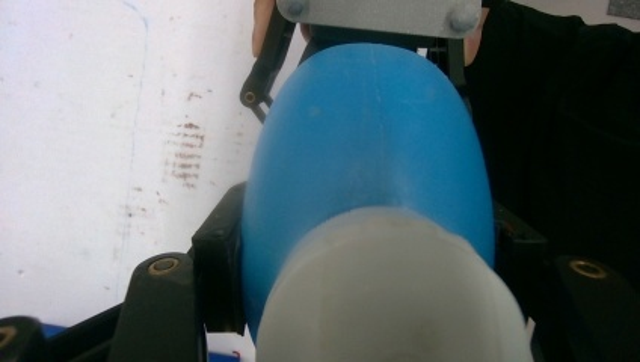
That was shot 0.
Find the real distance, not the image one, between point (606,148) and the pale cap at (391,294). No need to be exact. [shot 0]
about 458 mm
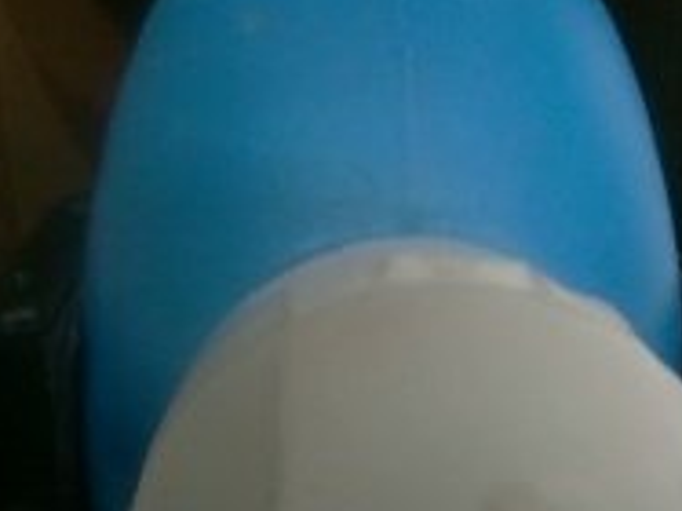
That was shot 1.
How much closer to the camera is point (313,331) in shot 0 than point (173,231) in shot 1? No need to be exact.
22 mm
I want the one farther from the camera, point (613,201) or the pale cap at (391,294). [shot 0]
point (613,201)
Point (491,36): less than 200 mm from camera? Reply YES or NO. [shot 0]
NO
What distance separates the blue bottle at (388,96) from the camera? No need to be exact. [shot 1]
about 72 mm
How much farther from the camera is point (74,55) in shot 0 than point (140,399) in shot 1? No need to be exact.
282 mm
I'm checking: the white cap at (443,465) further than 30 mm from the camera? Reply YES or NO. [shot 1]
YES
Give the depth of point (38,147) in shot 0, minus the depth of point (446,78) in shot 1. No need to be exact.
291 mm
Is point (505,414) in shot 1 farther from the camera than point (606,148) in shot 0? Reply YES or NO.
NO
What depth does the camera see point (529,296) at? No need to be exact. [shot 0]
about 77 mm
